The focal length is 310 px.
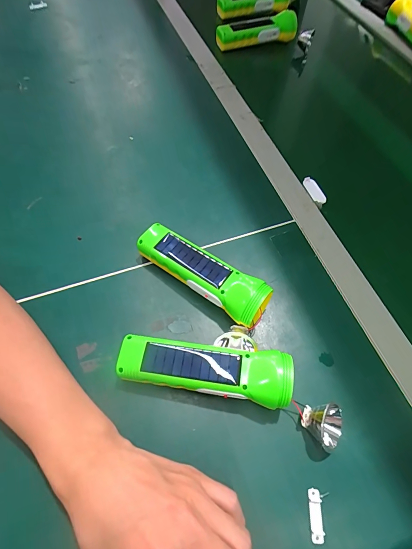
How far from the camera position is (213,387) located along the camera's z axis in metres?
0.278

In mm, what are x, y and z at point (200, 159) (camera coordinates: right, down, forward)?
(-8, -172, 458)

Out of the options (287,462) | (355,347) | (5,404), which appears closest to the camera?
(5,404)

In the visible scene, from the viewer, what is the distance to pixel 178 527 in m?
0.200

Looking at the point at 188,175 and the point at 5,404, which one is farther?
the point at 188,175

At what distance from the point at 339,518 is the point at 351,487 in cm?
2.8

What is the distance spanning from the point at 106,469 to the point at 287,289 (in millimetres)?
257

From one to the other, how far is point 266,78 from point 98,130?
1.668ft

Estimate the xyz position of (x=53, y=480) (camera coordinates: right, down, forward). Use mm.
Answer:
(-117, 157, 233)

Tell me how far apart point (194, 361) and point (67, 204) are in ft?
0.960

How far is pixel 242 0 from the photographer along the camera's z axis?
0.686 meters

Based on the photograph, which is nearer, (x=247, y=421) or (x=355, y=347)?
(x=247, y=421)

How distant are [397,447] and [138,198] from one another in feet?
1.343

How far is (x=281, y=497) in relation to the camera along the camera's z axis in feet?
0.901

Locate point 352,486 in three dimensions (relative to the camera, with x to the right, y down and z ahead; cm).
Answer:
(13.2, 19.1, 27.6)

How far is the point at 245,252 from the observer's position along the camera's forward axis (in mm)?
391

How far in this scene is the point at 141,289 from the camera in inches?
14.32

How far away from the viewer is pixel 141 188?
0.435 m

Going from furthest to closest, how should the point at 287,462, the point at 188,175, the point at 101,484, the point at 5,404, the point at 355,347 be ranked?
the point at 188,175, the point at 355,347, the point at 287,462, the point at 5,404, the point at 101,484

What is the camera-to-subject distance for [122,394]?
0.999 ft

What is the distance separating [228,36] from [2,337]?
0.687 meters

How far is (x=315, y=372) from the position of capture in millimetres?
324

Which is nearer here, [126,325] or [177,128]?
[126,325]
